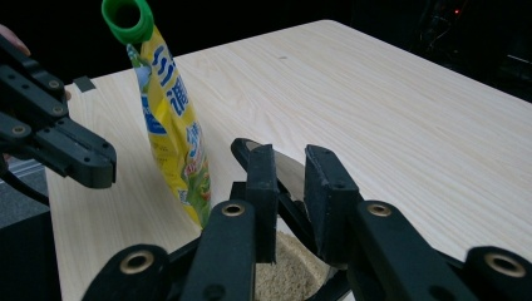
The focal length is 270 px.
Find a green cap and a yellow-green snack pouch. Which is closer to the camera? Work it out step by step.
Green cap: at (128, 15), depth ≈ 12.3 cm
Yellow-green snack pouch: at (172, 124), depth ≈ 16.8 cm
Comparison: 12.3 < 16.8
Closer to the camera: green cap
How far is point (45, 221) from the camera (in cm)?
34.3
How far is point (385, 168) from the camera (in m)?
0.302
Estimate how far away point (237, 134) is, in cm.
34.0
